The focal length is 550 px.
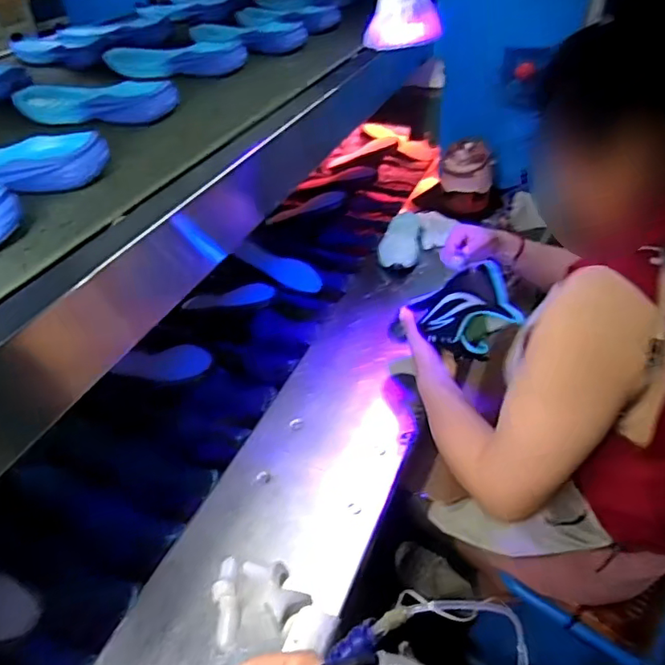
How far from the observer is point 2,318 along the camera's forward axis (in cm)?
41.9

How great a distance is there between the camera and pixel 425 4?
65.4 centimetres

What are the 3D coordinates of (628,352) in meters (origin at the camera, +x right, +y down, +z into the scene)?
(0.276, 0.018, 0.511)

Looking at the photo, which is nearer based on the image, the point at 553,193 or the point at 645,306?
the point at 645,306

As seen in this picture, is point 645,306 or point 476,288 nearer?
point 645,306

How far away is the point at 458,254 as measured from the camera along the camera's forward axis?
0.816m

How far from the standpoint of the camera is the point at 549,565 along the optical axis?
0.744 m

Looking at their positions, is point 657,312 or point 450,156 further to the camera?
point 450,156

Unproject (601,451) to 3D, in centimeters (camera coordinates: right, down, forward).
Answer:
(29.1, 12.9, 59.0)

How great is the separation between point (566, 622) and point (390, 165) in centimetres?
120.4

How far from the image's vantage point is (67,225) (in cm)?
53.8

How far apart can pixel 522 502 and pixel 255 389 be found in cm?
50.5

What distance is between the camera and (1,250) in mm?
507

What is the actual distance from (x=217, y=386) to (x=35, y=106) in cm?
49.9

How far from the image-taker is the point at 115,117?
2.441 ft

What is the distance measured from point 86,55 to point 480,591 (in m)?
1.286

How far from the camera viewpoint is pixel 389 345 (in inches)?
36.61

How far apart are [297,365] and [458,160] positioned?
625 mm

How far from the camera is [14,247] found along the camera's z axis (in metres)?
0.513

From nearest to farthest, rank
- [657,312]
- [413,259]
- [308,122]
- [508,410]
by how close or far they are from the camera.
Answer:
1. [657,312]
2. [508,410]
3. [308,122]
4. [413,259]

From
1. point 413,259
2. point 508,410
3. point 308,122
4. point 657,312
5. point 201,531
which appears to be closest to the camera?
point 657,312

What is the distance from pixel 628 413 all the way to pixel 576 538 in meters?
0.238

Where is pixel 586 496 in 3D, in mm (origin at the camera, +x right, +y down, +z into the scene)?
(297, 192, 640)
